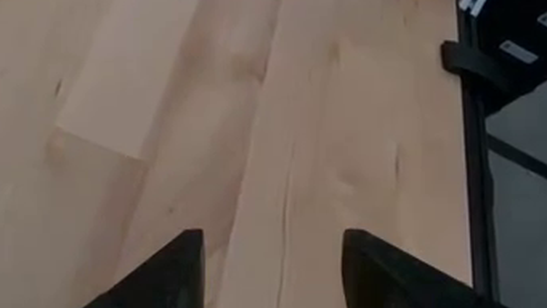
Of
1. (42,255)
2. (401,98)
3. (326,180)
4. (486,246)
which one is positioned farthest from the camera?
(401,98)

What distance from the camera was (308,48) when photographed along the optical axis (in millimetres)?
330

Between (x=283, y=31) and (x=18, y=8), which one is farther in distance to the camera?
(x=283, y=31)

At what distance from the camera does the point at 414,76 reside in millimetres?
369

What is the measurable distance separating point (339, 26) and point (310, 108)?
3.08 inches

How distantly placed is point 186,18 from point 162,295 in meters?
0.244

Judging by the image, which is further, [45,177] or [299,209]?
[299,209]

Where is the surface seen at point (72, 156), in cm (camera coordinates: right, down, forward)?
(-8.9, 0.1, 22.4)

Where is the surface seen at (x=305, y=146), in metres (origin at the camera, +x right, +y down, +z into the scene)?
(0.017, -0.004, 0.292)

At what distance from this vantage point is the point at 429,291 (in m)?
0.078

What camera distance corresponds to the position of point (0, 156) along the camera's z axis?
0.209 metres

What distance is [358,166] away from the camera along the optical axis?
30.5cm

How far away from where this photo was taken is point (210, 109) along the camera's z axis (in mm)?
273

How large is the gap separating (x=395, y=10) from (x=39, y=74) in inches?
10.41

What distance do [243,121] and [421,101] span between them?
141 mm

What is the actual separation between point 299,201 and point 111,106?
4.19 inches

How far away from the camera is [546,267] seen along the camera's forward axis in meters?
1.670

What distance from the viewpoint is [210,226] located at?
0.242 metres

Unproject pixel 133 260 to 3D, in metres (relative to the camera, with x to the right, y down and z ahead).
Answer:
(-0.060, 0.046, 0.217)

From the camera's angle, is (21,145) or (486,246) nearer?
(21,145)

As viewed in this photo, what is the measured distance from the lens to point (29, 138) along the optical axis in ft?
0.716

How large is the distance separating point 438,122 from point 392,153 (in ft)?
0.184

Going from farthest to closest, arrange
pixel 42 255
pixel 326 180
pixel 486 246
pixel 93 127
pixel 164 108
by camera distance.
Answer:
pixel 486 246 > pixel 326 180 > pixel 164 108 > pixel 93 127 > pixel 42 255
